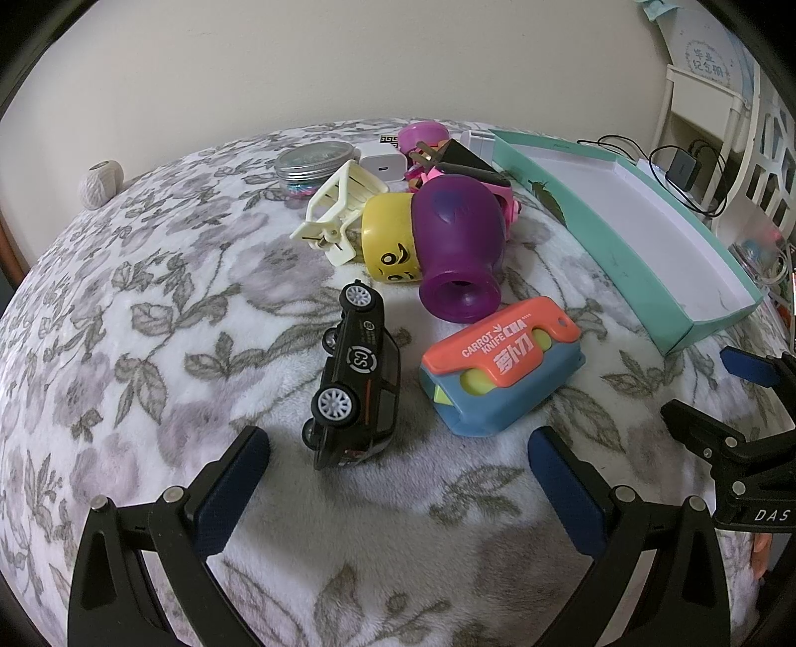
- A robot reported the black toy car as the less distant object compared with the white charger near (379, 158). Was that report accurate?
Options: yes | no
- yes
- Viewed upside down, would the white charger look lower in the photo than the black toy car?
Options: yes | no
- yes
- Treated as a south-up map, would the black toy car lie to the south of the white charger?
Options: yes | no
- no
